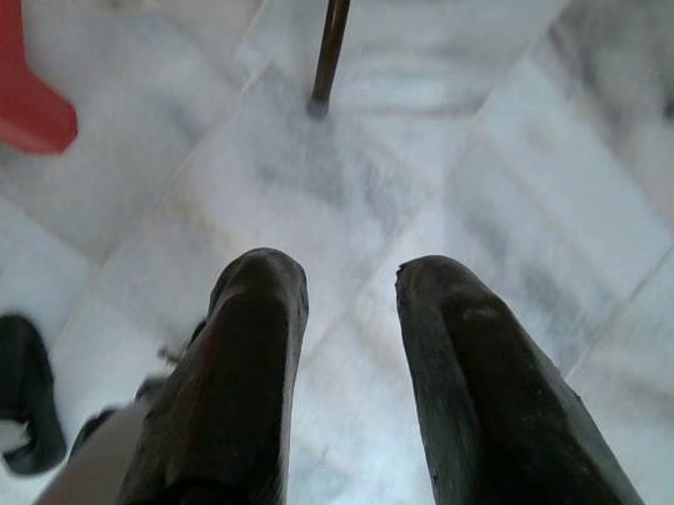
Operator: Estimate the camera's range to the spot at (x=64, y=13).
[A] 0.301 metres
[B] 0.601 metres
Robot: B
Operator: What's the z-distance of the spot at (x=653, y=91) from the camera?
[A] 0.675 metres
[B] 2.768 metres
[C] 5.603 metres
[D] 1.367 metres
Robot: A
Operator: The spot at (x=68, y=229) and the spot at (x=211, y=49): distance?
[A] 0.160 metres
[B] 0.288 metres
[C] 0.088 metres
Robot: B
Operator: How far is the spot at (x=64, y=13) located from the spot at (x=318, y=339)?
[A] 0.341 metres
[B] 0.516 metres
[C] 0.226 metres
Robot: B
